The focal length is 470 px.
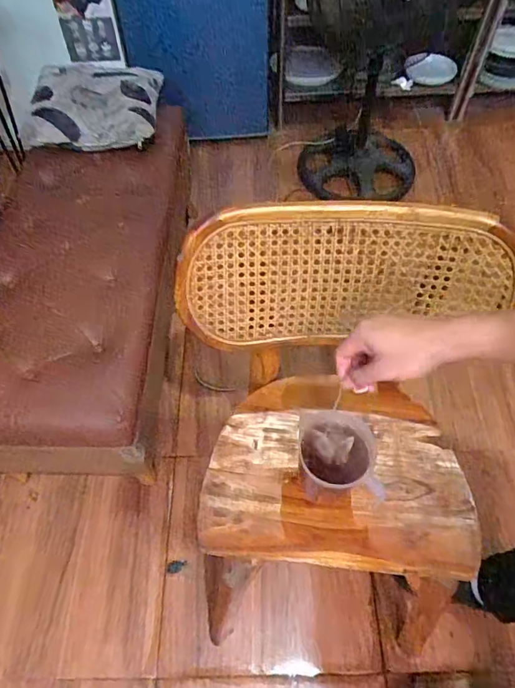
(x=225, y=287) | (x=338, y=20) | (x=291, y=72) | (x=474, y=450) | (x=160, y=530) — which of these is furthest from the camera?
(x=291, y=72)

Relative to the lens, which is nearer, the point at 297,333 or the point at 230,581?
the point at 297,333

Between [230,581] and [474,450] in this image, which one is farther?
[474,450]

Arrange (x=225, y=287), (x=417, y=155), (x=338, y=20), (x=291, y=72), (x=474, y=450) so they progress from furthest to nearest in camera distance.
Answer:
(x=417, y=155), (x=291, y=72), (x=338, y=20), (x=474, y=450), (x=225, y=287)

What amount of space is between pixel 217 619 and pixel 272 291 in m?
0.789

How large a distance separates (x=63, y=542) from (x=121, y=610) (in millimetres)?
223

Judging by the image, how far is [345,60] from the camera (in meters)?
1.753

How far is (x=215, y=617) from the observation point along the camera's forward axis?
1.055m

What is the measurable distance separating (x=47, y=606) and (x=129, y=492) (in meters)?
0.303

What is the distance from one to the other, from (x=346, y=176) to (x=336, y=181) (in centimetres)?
4.0

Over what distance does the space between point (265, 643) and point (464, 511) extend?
577mm

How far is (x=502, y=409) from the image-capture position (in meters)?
1.275

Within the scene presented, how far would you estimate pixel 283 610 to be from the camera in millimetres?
1072

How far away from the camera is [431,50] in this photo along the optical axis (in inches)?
67.83

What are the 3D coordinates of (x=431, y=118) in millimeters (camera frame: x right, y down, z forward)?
(726, -942, 1949)

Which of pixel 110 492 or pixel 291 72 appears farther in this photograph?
pixel 291 72

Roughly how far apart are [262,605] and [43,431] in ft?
2.068

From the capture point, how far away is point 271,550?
0.742 meters

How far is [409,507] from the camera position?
30.48 inches

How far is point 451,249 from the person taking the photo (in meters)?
0.645

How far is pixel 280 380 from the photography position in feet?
2.950

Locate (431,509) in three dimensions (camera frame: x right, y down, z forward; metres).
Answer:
(0.286, 0.273, 0.769)

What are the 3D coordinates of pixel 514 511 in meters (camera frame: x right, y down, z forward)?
(0.692, 0.450, 1.257)
